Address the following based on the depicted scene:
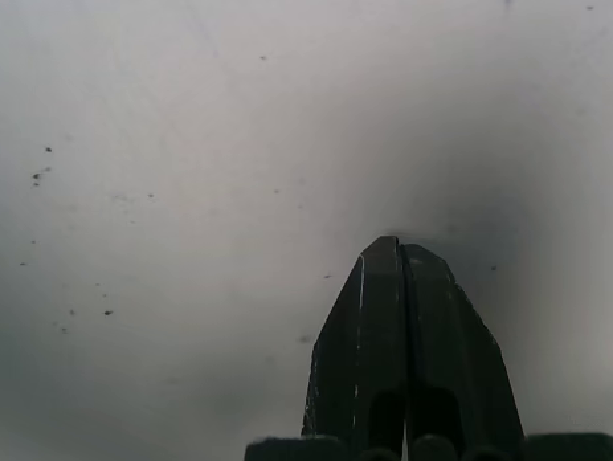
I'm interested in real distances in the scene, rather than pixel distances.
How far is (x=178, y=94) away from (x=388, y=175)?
0.171ft

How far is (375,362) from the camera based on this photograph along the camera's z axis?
87mm

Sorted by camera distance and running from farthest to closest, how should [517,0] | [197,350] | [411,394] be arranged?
[197,350]
[517,0]
[411,394]

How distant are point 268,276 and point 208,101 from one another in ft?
0.149

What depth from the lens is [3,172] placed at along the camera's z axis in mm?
128

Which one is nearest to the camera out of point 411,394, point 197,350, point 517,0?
point 411,394

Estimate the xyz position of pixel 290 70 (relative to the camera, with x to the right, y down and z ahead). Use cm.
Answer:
(-0.4, -3.6, 11.7)

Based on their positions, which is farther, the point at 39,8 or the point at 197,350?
the point at 197,350

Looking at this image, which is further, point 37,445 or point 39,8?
point 37,445

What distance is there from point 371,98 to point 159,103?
1.91 inches

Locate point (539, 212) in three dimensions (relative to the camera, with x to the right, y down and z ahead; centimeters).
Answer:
(5.8, -0.4, 12.6)

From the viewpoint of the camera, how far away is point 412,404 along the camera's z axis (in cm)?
8.5

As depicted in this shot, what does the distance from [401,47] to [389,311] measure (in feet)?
0.192

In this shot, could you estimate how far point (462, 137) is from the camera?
120 millimetres

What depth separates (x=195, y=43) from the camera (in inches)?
4.56

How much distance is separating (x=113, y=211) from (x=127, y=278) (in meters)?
0.018

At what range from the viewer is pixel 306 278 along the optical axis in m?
0.134

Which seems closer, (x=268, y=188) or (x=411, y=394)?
(x=411, y=394)

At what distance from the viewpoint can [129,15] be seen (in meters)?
0.114

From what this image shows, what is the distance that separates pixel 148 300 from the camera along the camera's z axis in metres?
0.138

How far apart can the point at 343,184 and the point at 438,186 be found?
0.076 ft

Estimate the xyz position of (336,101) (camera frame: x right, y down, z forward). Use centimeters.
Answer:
(0.7, -3.0, 11.9)

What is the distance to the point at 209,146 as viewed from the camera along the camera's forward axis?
124 millimetres
